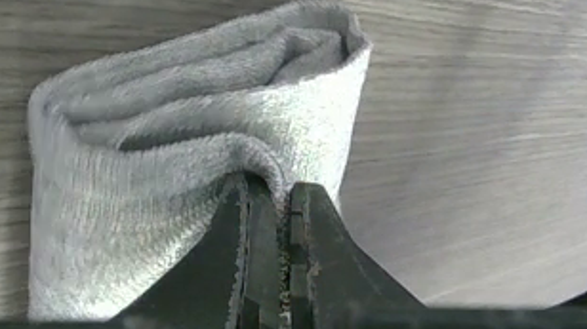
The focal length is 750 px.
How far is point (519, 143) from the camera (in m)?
0.292
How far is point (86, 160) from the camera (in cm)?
12.8
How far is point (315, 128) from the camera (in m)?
0.147
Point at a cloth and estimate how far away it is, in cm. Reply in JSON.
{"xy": [136, 134], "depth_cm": 13.3}
